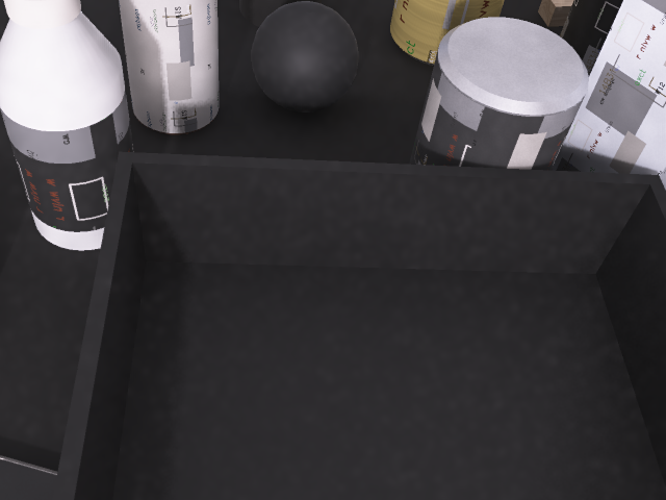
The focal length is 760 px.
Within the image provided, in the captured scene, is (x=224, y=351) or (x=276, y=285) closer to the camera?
(x=224, y=351)

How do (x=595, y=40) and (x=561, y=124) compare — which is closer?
(x=561, y=124)

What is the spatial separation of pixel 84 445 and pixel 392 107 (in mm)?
316

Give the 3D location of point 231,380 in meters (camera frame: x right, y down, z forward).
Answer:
(-0.048, 0.062, 0.358)

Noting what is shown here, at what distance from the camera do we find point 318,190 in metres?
0.361

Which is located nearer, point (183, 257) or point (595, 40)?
point (183, 257)

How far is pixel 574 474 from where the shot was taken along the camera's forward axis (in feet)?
1.136

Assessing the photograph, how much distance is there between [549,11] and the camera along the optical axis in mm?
576

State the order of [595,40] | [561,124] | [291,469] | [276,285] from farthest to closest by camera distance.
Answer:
[595,40] → [276,285] → [561,124] → [291,469]

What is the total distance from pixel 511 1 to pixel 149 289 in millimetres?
383

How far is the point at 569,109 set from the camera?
0.351m

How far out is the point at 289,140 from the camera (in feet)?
1.547

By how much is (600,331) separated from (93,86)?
28.0 centimetres

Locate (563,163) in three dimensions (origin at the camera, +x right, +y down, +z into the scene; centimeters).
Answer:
(13.0, -4.9, 42.6)

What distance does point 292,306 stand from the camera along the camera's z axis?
0.389 meters

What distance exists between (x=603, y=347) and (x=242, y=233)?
195mm

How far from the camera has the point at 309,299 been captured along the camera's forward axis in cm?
39.3

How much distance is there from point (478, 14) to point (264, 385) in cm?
28.9

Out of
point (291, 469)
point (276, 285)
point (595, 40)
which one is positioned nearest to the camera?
point (291, 469)

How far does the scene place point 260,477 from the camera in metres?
0.330

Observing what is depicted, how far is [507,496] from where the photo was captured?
1.103 feet

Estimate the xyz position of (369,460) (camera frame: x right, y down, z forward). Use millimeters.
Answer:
(17, 95, 340)

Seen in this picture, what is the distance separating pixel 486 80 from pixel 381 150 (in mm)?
132
